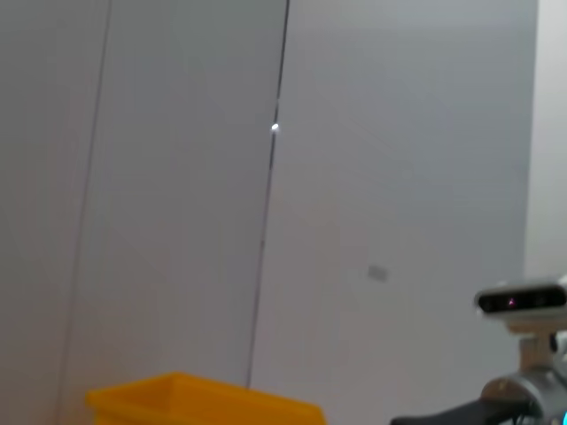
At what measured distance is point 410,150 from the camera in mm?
843

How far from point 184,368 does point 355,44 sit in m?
0.573

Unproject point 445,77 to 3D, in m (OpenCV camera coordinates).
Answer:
(0.258, -0.212, 0.837)

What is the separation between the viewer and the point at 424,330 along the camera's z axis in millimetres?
807

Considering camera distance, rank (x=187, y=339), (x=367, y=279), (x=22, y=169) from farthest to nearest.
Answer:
(x=367, y=279) → (x=187, y=339) → (x=22, y=169)

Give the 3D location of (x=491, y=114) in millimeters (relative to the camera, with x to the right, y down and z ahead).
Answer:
(317, -149, 808)

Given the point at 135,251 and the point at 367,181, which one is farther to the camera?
the point at 367,181

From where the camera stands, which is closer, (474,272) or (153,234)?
(153,234)

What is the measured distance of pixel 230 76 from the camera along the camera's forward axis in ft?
2.586

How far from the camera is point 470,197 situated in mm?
804

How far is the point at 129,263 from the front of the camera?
0.611 meters

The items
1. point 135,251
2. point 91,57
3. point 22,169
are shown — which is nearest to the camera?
point 22,169

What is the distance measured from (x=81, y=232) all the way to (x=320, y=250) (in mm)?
427

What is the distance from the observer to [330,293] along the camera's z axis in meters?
0.863

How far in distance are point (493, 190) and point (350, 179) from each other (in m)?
0.213

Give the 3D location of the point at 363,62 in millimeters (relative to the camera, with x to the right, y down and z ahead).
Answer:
(140, -249, 884)

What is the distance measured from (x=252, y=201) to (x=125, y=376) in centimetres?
35.4

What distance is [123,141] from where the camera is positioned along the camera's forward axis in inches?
23.26

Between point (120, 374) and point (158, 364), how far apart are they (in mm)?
69

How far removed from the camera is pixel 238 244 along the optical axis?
838 mm

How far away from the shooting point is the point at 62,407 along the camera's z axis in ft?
1.756

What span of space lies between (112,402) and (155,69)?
1.211 feet

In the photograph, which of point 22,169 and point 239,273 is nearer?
point 22,169
